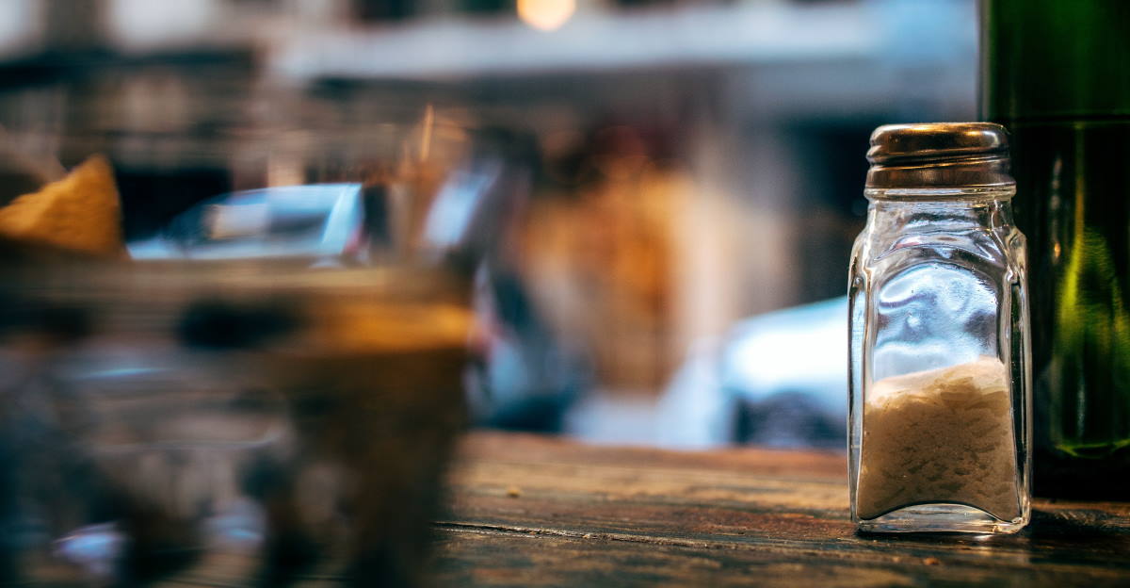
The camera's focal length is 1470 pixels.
Does the glass salt shaker near column 939, row 335 surpass 4 inches in width?
(a) No (b) Yes
a

Work out how long the glass salt shaker near column 939, row 335 is.
(a) 1.8 inches (b) 2.7 inches (c) 4.0 inches (d) 1.2 inches
c

What length does the shaker base have?
(a) 0.9 inches (b) 0.5 inches (c) 1.7 inches (d) 3.1 inches
c

